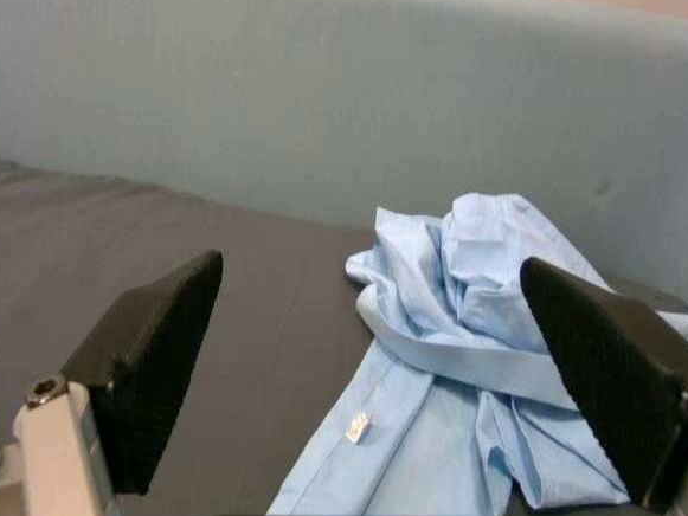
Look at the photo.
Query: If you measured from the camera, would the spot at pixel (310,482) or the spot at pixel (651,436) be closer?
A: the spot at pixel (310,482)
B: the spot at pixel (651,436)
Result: B
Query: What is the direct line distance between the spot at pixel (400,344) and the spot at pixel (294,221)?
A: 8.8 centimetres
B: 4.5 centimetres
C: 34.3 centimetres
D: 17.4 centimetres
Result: C
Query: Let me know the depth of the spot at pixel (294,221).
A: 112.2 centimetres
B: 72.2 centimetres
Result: B
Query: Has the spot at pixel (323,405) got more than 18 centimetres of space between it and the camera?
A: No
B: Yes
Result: B
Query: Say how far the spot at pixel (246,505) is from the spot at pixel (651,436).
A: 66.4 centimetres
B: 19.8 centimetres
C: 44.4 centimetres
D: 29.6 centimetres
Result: D
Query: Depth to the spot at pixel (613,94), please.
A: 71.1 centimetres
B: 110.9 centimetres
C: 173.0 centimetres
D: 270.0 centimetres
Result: A
